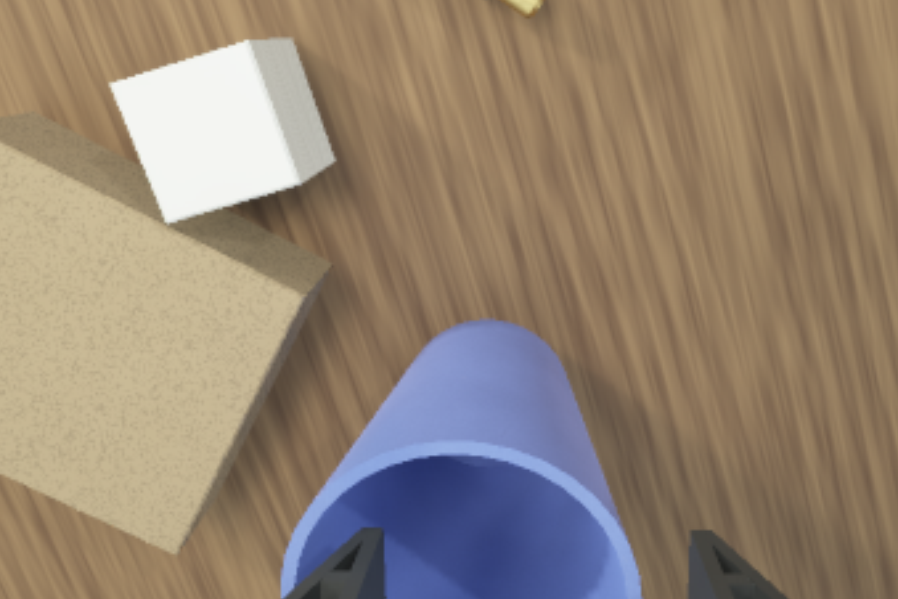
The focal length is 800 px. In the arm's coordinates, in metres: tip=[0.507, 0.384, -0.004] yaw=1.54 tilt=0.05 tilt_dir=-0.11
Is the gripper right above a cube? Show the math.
Cube: pixel (223, 125)
Spot straight below the gripper: (536, 382)
Offset right in the picture ≈ -0.081 m
Offset up in the picture ≈ 0.088 m
Picture right, in the arm's axes = (cos(yaw), sin(yaw)) = (cos(1.54), sin(1.54)) = (0.031, 1.000)
Picture up, in the arm's axes = (-sin(yaw), cos(yaw)) = (-1.000, 0.031)
Move = offset right · picture right + offset up · picture up = -0.081 · (0.031, 1.000) + 0.088 · (-1.000, 0.031) = (-0.091, -0.078) m
Goal = tip + move = (0.507, 0.384) + (-0.091, -0.078) = (0.416, 0.306) m
Length of the move = √((-0.091)² + (-0.078)²) = 0.120 m
Lined up (within 0.02 m)? 0.120 ≥ 0.02, so no
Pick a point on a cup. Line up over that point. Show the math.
Cup: pixel (483, 547)
Spot straight below the gripper: (536, 382)
Offset right in the picture ≈ -0.016 m
Offset up in the picture ≈ -0.035 m
Picture right, in the arm's axes = (cos(yaw), sin(yaw)) = (cos(1.54), sin(1.54)) = (0.031, 1.000)
Picture up, in the arm's axes = (-sin(yaw), cos(yaw)) = (-1.000, 0.031)
Move = offset right · picture right + offset up · picture up = -0.016 · (0.031, 1.000) + (-0.035) · (-1.000, 0.031) = (0.035, -0.017) m
Goal = tip + move = (0.507, 0.384) + (0.035, -0.017) = (0.542, 0.367) m
Length of the move = √(0.035² + (-0.017)²) = 0.039 m
Already lined up (within 0.02 m)? 0.039 ≥ 0.02, so no
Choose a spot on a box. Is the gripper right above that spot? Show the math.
Box: pixel (88, 329)
Spot straight below the gripper: (536, 382)
Offset right in the picture ≈ -0.127 m
Offset up in the picture ≈ 0.028 m
Picture right, in the arm's axes = (cos(yaw), sin(yaw)) = (cos(1.54), sin(1.54)) = (0.031, 1.000)
Picture up, in the arm's axes = (-sin(yaw), cos(yaw)) = (-1.000, 0.031)
Move = offset right · picture right + offset up · picture up = -0.127 · (0.031, 1.000) + 0.028 · (-1.000, 0.031) = (-0.032, -0.126) m
Goal = tip + move = (0.507, 0.384) + (-0.032, -0.126) = (0.475, 0.258) m
Length of the move = √((-0.032)² + (-0.126)²) = 0.130 m
Lined up (within 0.02 m)? 0.130 ≥ 0.02, so no
